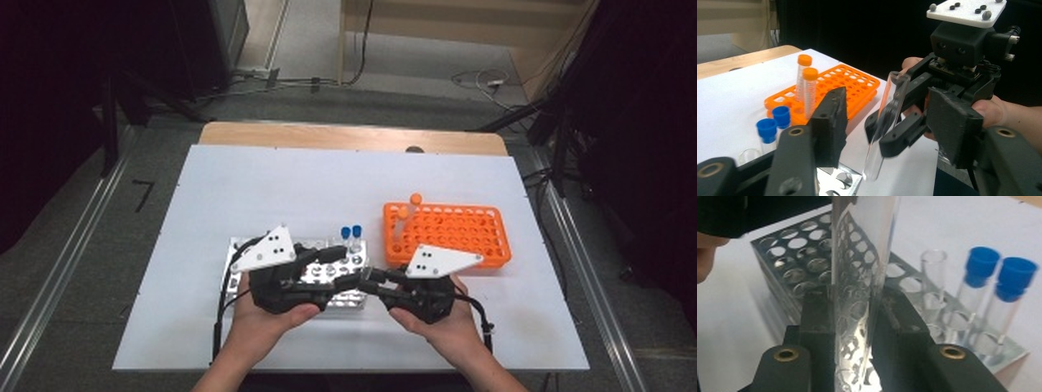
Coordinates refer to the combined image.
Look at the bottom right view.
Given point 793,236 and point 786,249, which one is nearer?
point 786,249

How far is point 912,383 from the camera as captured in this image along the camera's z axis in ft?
0.28

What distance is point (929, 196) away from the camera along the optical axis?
1.653 ft

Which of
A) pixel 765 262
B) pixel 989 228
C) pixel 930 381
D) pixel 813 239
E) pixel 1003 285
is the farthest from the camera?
pixel 989 228

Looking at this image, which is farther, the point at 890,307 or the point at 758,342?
the point at 758,342

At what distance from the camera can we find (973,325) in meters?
0.20

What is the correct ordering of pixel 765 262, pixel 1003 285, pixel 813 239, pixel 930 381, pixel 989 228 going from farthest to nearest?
pixel 989 228, pixel 813 239, pixel 765 262, pixel 1003 285, pixel 930 381

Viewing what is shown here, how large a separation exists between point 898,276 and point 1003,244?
21.6 centimetres

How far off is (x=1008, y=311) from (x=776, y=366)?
14.0 cm

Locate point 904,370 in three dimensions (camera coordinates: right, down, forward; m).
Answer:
(0.010, 0.022, 0.083)

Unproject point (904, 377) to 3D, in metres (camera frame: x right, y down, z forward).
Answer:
(0.010, 0.024, 0.084)

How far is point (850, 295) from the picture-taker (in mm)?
82

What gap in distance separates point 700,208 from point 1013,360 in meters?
0.18

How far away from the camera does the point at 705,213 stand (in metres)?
0.11

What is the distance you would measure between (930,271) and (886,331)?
0.364ft

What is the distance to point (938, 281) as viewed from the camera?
0.20 meters

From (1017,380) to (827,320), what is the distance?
219 mm

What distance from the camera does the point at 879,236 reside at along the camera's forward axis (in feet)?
0.23

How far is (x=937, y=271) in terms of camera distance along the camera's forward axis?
189 millimetres

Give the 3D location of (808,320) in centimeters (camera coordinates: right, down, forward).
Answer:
(-1.8, 0.8, 8.2)

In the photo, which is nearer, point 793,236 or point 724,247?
point 793,236

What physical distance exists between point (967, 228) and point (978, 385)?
0.39 metres

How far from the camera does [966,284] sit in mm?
179
